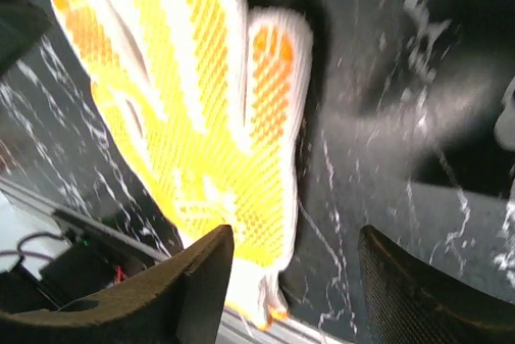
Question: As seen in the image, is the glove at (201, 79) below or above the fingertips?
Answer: Above.

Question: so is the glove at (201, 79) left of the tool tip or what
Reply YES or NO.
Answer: YES.

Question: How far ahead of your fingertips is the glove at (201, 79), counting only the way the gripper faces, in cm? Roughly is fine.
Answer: 6 centimeters.

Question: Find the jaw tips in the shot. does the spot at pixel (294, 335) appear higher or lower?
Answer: Lower.

